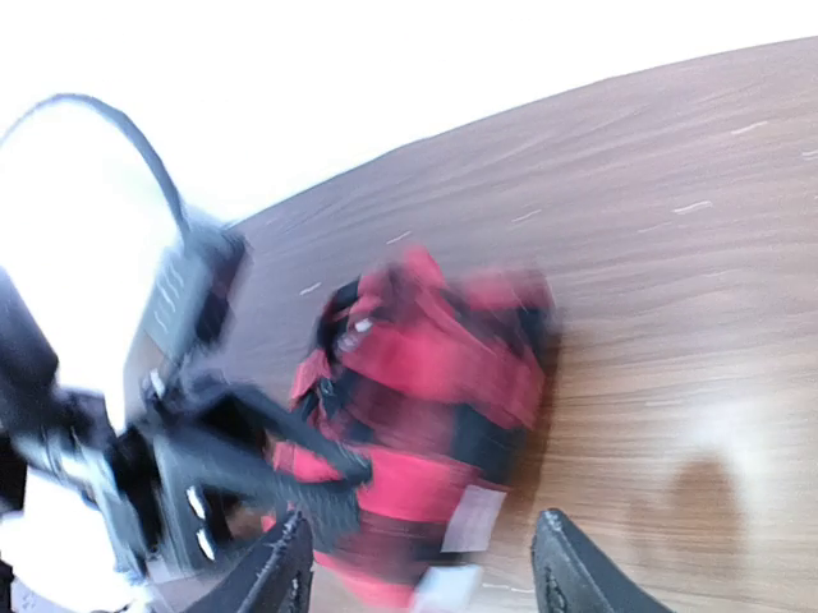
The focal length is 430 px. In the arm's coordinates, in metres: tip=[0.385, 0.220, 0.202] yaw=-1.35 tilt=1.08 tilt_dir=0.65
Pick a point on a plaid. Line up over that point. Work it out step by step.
Plaid: at (422, 376)
Spot straight below the gripper: (613, 515)
Gap right in the picture ~ -0.080 m
Gap up in the picture ~ 0.090 m
Picture right, in the arm's axes = (cos(yaw), sin(yaw)) = (cos(-1.35), sin(-1.35)) = (0.219, -0.976)
Picture up, in the arm's axes = (-sin(yaw), cos(yaw)) = (0.976, 0.219)
Move = gap right * picture right + gap up * picture up = -0.080 * (0.219, -0.976) + 0.090 * (0.976, 0.219) = (0.070, 0.098) m
New position = tip + move = (0.385, 0.220) + (0.070, 0.098) = (0.455, 0.318) m
Distance to move = sqrt(0.070**2 + 0.098**2) = 0.120 m
Lined up before moving (within 0.02 m)? 0.120 >= 0.02, so no
